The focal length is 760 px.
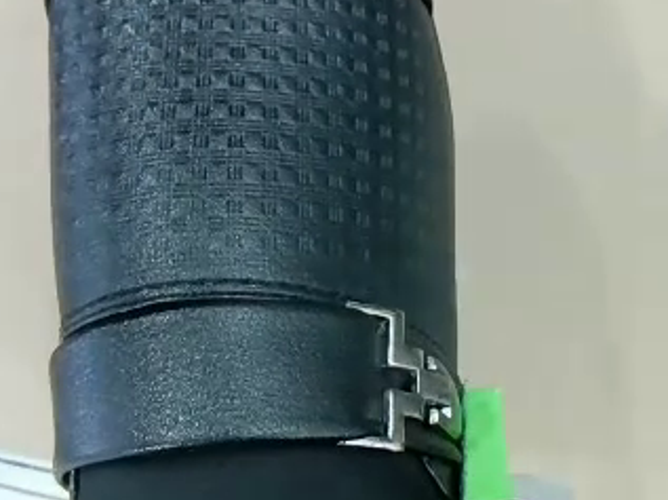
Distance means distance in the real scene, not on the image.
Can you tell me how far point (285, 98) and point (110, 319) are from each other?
0.043 meters

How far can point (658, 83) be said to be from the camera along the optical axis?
267mm

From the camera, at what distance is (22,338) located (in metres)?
0.408

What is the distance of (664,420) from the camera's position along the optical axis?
30.5 cm

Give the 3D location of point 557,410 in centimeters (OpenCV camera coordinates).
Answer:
(9.6, 7.1, 31.9)

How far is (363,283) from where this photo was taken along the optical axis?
0.116 meters

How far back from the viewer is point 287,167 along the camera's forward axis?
0.378 ft

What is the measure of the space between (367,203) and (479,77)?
18.6 centimetres

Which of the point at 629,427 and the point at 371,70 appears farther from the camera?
the point at 629,427

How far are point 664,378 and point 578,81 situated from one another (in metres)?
0.130

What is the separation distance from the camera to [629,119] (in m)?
0.275

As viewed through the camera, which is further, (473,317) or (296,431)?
(473,317)

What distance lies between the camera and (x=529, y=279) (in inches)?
12.05

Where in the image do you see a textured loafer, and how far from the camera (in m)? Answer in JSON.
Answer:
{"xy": [251, 123], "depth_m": 0.115}

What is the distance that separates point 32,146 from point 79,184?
0.273m

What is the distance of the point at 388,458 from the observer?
0.107 meters

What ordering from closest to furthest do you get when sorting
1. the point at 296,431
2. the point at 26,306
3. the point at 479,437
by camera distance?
the point at 296,431, the point at 479,437, the point at 26,306

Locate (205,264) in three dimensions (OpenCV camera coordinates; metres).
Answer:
(-0.019, 0.002, 0.110)
